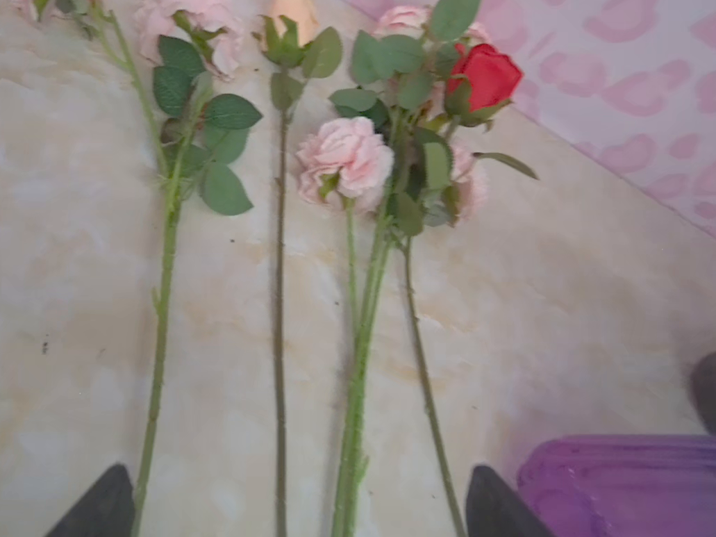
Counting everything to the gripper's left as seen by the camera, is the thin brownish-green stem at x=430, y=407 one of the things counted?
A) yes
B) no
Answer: B
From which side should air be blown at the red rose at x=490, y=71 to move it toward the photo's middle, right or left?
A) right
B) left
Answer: A
